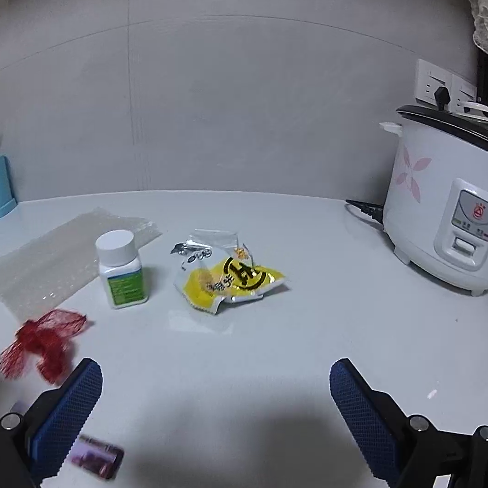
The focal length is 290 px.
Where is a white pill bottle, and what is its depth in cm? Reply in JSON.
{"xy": [122, 270], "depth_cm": 24.5}
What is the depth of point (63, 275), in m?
0.315
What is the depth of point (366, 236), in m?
0.394
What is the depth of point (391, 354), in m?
0.223
